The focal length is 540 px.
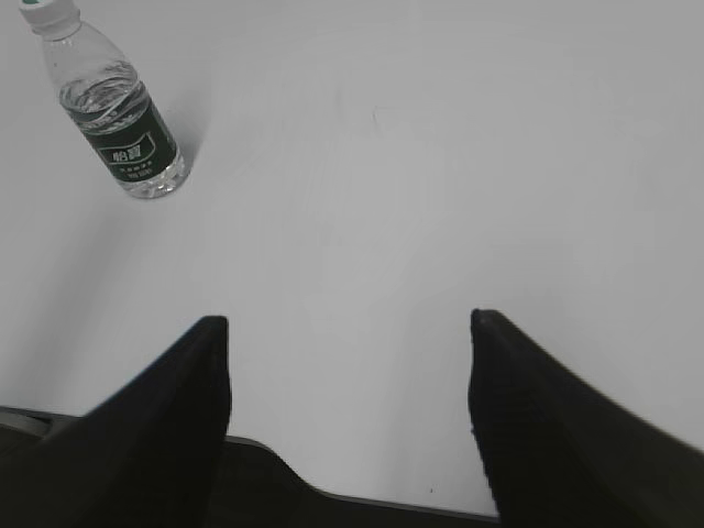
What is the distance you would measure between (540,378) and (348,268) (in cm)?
31.4

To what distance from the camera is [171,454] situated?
0.280ft

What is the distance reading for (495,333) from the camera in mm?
104

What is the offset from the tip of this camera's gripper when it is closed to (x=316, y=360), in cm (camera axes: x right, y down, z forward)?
(-2.4, 5.2, 24.0)

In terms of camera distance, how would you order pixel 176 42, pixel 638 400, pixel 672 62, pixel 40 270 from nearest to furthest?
pixel 638 400 → pixel 40 270 → pixel 672 62 → pixel 176 42

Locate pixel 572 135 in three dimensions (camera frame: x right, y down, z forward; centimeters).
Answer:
(18.0, -8.9, 44.9)

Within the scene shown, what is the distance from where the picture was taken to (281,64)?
1.822 feet

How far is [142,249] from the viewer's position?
1.429ft

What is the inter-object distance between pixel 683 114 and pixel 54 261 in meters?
0.53

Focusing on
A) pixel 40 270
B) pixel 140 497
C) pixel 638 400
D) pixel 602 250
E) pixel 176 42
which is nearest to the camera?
pixel 140 497

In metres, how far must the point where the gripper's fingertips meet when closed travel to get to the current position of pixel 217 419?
0.03

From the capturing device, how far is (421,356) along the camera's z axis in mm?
353

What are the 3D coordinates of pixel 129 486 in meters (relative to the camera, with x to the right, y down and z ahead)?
(-0.029, 0.031, 0.070)

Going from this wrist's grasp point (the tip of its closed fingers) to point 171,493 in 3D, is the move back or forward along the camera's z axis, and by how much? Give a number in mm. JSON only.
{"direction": "back", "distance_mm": 36}

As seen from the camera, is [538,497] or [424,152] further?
[424,152]

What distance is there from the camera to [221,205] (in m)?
0.45

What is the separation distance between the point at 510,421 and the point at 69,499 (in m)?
0.07

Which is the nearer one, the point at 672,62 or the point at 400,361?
the point at 400,361

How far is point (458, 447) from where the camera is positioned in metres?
0.32

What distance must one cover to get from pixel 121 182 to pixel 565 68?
0.40 metres

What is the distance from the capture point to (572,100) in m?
0.47

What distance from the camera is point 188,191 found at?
1.534ft

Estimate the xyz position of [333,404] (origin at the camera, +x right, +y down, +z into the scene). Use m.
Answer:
(-0.013, 0.101, 0.342)

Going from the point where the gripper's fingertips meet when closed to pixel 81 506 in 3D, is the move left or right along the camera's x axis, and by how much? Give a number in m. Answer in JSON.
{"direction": "left", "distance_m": 0.029}

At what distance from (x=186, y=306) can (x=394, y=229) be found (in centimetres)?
16.6

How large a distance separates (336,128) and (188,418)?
16.58 inches

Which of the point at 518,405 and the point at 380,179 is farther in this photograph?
the point at 380,179
